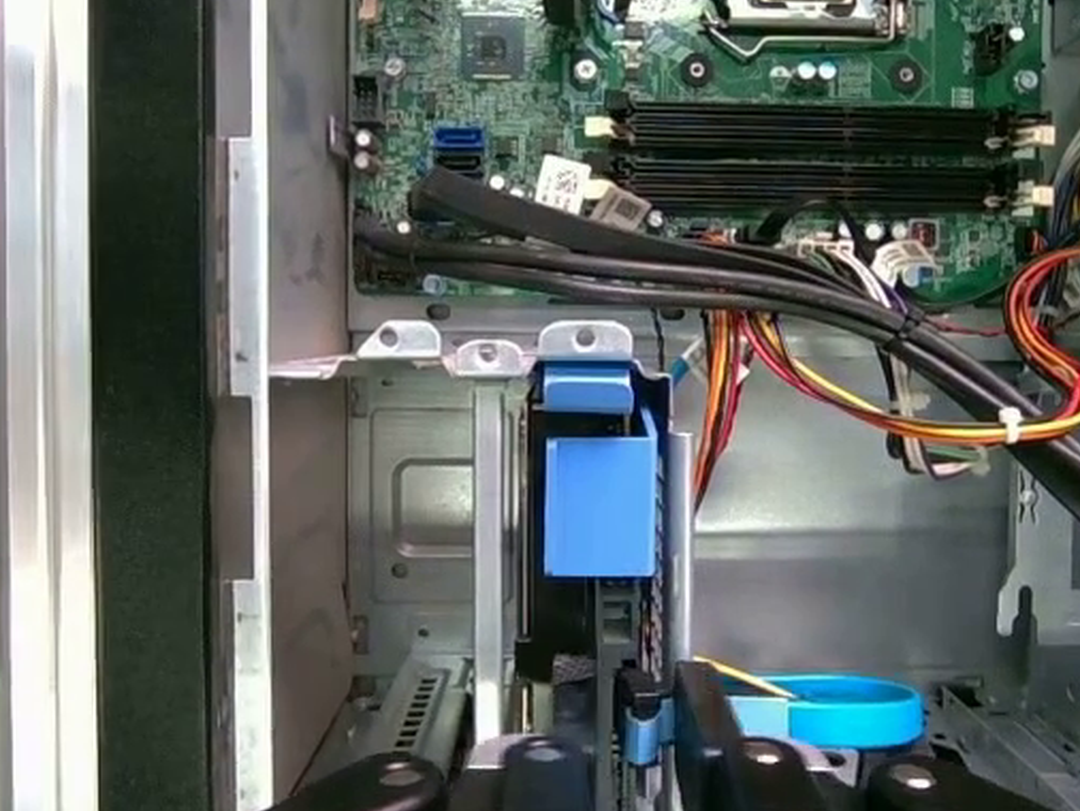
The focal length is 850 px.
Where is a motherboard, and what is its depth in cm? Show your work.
Pixel: (675, 37)
Edge pixels: (353, 69), (1040, 69)
Apparent size = 1040 - 353 = 687 px
True size ~ 24.4 cm
Distance from the camera = focal length * true size / apparent size = 850 * 24.4 / 687 = 30.2 cm
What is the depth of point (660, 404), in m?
0.168
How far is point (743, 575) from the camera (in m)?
0.316
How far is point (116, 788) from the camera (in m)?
0.139
